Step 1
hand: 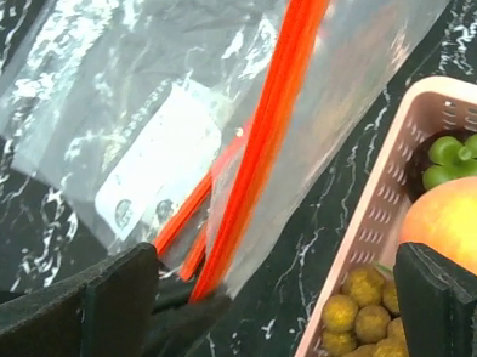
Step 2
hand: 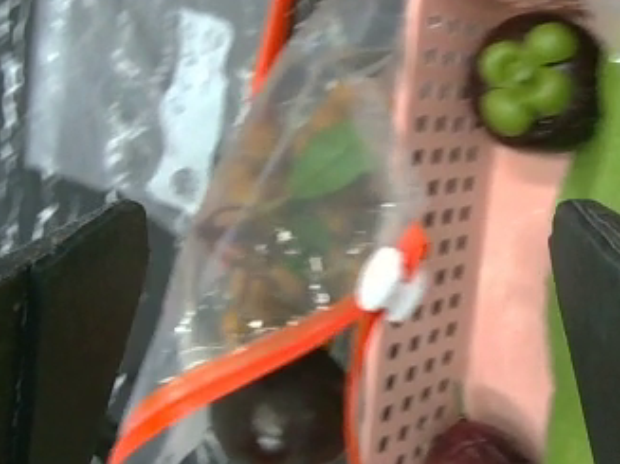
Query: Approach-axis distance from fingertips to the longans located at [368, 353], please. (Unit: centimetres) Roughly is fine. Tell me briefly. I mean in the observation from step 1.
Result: Something like 1 centimetre.
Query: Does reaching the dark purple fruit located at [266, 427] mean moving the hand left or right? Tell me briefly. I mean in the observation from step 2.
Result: My answer: left.
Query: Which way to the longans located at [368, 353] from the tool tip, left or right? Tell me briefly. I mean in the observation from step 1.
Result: My answer: right.
